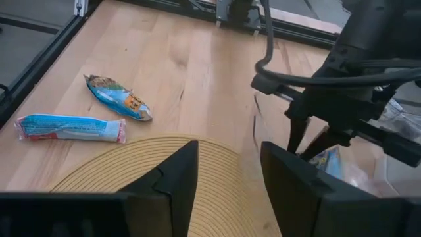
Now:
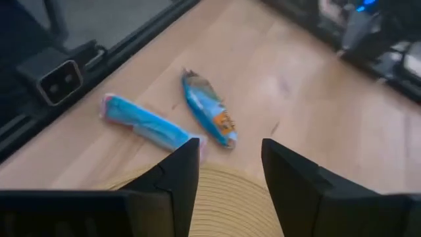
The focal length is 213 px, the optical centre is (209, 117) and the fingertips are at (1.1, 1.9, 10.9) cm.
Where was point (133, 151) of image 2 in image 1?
[63, 155]
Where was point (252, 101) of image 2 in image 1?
[156, 81]
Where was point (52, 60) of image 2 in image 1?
out of view
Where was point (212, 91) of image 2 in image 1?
[115, 84]
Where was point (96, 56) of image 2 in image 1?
out of view
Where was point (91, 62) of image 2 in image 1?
out of view
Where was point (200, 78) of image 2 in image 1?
[101, 78]
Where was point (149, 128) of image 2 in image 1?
[69, 128]
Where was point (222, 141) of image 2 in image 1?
[137, 116]
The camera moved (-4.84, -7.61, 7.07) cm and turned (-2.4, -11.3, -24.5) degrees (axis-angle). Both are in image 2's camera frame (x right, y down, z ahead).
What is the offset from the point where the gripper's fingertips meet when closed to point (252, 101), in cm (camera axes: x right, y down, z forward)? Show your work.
In image 1: (156, 81)
Lens distortion: small
Corrected for the turn = (156, 81) rotated by (2.4, 11.3, 24.5) degrees = (219, 63)
Shift in y = 63 - 101 = -38 px
Pixels from centre = 63 - 117 = -54 px
Depth = (focal length × move down - pixels from centre × move ahead) / shift = (213 × (-7.61) - (-54) × 7.07) / (-38) = (-1620.93 - (-381.78)) / (-38) = -1239.15 / (-38) = 32.6 cm
Right of the camera ≈ 6.7 cm
Down from the camera ≈ -2.6 cm
From the fingertips = (right, down, depth) - fingertips = (6.7, -2.6, 32.6) - (1.1, 1.9, 10.9) = (5.6, -4.5, 21.7) cm
If I closed now, would that point be between the fingertips? no
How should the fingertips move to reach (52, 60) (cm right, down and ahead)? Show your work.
In image 1: out of view, so can't triangulate
Estimated depth ≈ 20.3 cm
Right of the camera ≈ -15.2 cm
Down from the camera ≈ -5.6 cm
From the fingertips = (right, down, depth) - fingertips = (-15.2, -5.6, 20.3) - (1.1, 1.9, 10.9) = (-16.3, -7.5, 9.4) cm
If I closed now, would that point be between the fingertips? no
